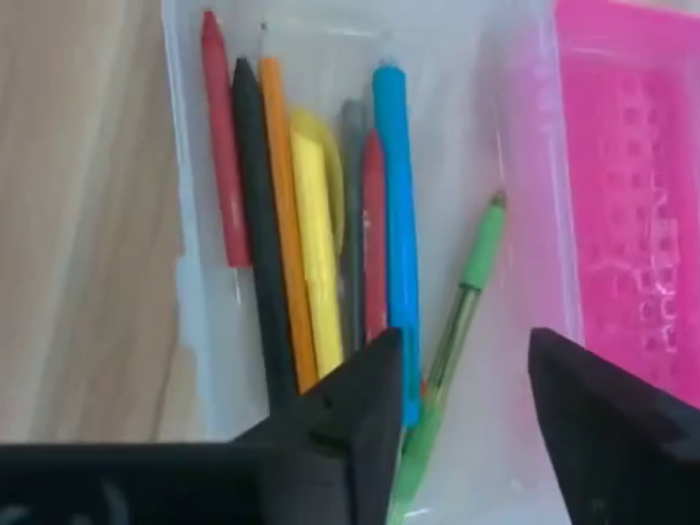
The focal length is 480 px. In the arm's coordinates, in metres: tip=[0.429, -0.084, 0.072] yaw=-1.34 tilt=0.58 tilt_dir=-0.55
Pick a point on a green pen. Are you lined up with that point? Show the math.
Green pen: at (468, 298)
Going straight down, the gripper lands at: (371, 322)
Gap right in the picture ≈ 0.040 m
Gap up in the picture ≈ 0.008 m
Picture right, in the arm's axes = (cos(yaw), sin(yaw)) = (cos(-1.34), sin(-1.34)) = (0.229, -0.973)
Picture up, in the arm's axes = (-sin(yaw), cos(yaw)) = (0.973, 0.229)
Move = gap right · picture right + gap up · picture up = 0.040 · (0.229, -0.973) + 0.008 · (0.973, 0.229) = (0.017, -0.037) m
New position = tip + move = (0.429, -0.084) + (0.017, -0.037) = (0.446, -0.121) m
Distance to move = √(0.017² + (-0.037)²) = 0.041 m
Lined up (within 0.02 m)? 0.041 ≥ 0.02, so no
